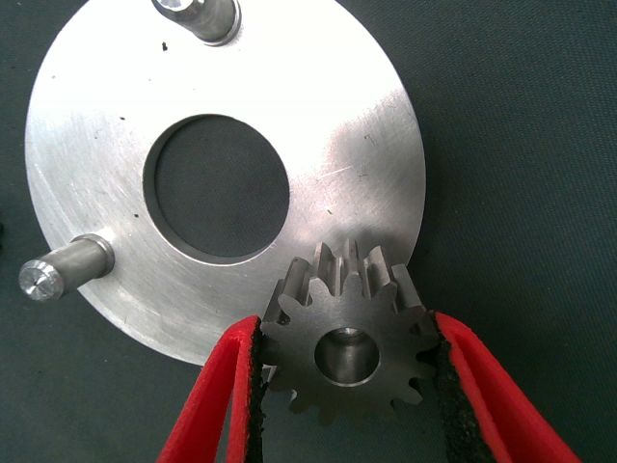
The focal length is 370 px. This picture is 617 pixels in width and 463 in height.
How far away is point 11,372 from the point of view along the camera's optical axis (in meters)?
0.168

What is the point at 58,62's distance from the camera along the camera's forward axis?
0.119 metres

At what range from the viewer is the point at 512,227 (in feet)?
0.410

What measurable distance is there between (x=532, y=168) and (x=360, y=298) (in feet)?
0.263

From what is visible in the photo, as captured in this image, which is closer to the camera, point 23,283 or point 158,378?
point 23,283

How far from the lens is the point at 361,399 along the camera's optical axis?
0.287 feet

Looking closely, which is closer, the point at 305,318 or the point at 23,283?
the point at 305,318

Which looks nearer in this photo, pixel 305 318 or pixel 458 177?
pixel 305 318

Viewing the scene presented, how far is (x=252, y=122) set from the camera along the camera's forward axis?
11.9 cm

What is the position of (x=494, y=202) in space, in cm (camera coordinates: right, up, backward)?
(6.1, 1.2, -12.3)

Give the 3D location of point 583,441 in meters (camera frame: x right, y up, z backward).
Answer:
(0.107, -0.080, -0.144)

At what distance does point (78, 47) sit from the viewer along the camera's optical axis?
4.61 inches

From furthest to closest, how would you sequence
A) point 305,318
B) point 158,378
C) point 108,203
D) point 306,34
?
point 158,378
point 108,203
point 306,34
point 305,318

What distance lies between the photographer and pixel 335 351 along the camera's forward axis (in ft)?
0.305

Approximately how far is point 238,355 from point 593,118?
0.124m

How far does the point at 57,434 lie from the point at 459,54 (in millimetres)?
231

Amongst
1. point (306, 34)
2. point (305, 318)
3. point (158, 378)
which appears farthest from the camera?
point (158, 378)

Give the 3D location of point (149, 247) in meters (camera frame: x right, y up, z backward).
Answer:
(-0.059, -0.003, -0.134)

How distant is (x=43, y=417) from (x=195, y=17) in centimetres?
18.7

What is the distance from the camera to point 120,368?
158mm

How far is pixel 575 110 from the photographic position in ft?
0.372

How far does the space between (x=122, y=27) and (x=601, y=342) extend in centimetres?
19.4

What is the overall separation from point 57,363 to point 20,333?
2.1 centimetres
